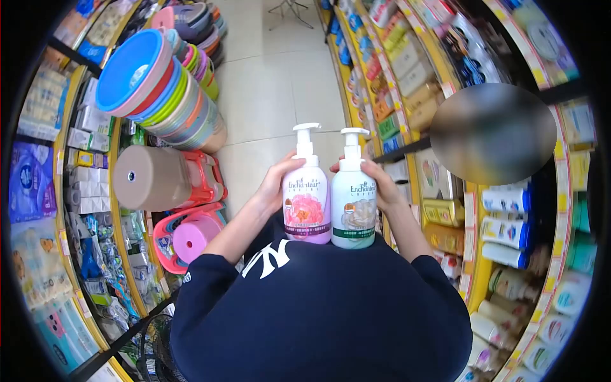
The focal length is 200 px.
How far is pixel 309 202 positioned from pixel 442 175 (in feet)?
1.488

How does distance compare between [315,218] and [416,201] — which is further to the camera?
[416,201]

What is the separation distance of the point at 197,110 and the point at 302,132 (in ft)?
2.440

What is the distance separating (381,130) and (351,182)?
67.9cm

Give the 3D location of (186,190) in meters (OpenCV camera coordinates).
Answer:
(-0.516, -0.024, 0.751)

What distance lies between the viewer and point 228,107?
4.368ft

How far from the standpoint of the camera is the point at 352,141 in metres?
0.310

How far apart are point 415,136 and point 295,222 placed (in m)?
0.557

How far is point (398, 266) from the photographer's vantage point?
22.7 centimetres

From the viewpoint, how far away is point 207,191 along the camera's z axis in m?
1.001

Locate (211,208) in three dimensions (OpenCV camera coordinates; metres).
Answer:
(-0.568, 0.080, 1.112)

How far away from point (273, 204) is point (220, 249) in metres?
0.125

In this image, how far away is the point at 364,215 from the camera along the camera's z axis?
29.2cm

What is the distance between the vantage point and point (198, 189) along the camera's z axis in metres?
0.888

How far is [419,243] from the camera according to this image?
1.037 ft

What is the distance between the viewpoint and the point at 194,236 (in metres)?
0.826

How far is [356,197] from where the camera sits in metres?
0.288

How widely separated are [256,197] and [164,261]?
89.2 centimetres

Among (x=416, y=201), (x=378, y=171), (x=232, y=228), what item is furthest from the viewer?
(x=416, y=201)

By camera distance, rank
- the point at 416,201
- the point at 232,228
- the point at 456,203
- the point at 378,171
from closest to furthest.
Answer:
1. the point at 378,171
2. the point at 232,228
3. the point at 456,203
4. the point at 416,201

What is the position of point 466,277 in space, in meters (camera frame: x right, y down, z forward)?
(0.446, 0.223, 0.354)
